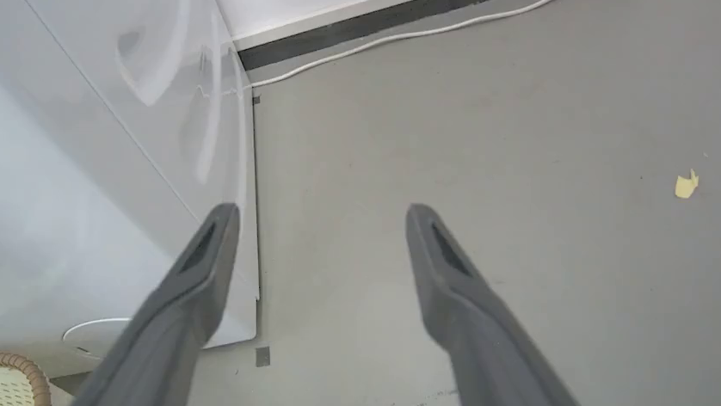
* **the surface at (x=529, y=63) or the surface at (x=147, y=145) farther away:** the surface at (x=529, y=63)
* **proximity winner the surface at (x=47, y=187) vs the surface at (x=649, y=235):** the surface at (x=47, y=187)
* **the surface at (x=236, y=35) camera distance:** 732 millimetres
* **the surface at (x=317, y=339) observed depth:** 468 millimetres
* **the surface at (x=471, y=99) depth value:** 645 millimetres
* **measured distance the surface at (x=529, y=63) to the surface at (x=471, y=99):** 111 millimetres
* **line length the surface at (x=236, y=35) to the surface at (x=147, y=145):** 519 millimetres
